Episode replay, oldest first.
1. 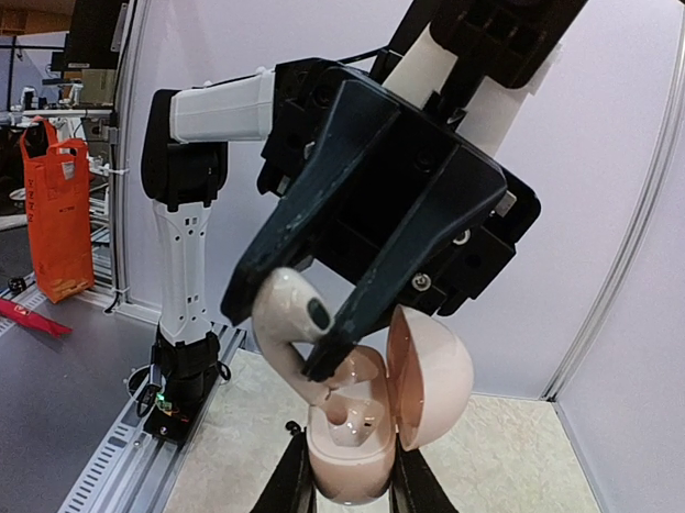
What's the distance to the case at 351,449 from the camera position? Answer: about 0.07m
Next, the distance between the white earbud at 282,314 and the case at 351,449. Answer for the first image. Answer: about 0.03m
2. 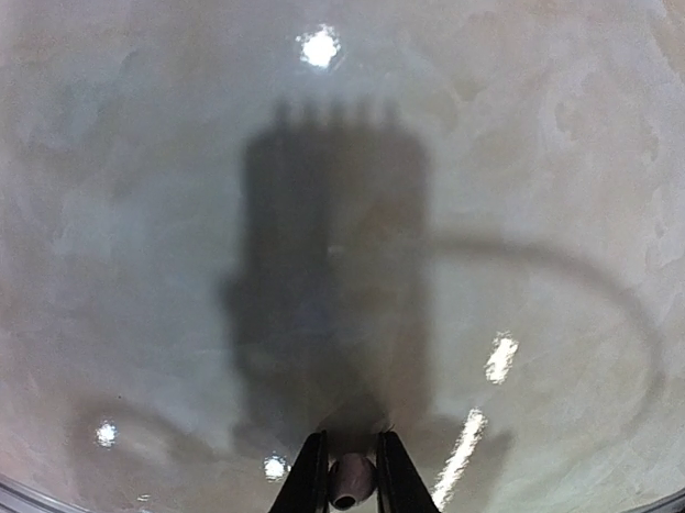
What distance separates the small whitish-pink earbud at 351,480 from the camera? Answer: about 0.08m
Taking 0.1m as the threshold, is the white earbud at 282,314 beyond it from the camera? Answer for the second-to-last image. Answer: no
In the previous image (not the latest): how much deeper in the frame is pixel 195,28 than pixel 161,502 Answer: about 0.15m
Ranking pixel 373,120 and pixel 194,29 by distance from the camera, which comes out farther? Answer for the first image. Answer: pixel 194,29
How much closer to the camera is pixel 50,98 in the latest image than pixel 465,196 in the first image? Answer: 0.03m
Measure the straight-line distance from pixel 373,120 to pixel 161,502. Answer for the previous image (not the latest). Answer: about 0.52m
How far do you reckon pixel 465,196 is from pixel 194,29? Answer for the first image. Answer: about 0.65m
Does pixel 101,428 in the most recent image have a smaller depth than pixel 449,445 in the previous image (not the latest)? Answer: yes
